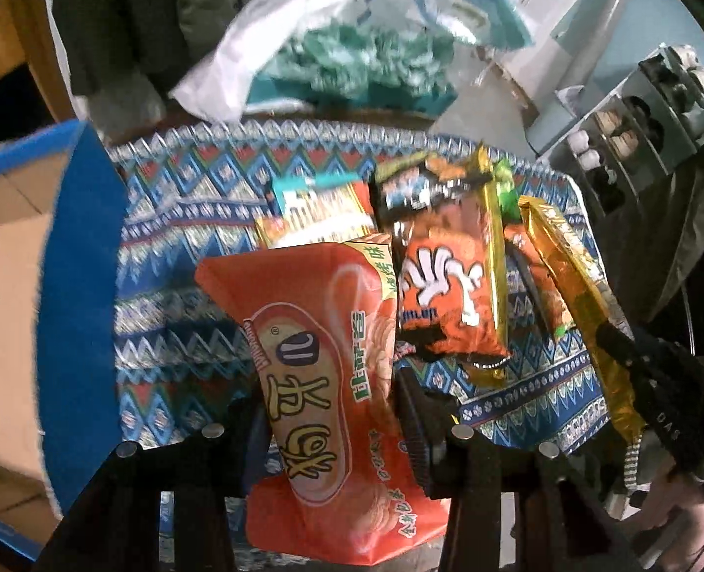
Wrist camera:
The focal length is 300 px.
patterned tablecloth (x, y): (175, 303)
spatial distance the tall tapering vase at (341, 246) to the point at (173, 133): No tall tapering vase in this image
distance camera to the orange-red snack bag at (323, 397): 0.093 meters
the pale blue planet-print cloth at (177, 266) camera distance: Not in this picture
